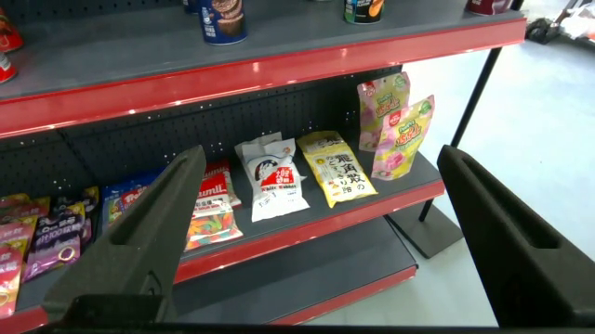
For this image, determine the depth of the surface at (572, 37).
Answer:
about 104.6in
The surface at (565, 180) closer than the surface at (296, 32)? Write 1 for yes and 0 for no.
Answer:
0
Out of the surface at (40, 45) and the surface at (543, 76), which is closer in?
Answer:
the surface at (40, 45)
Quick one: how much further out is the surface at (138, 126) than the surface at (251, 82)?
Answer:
about 13.0in
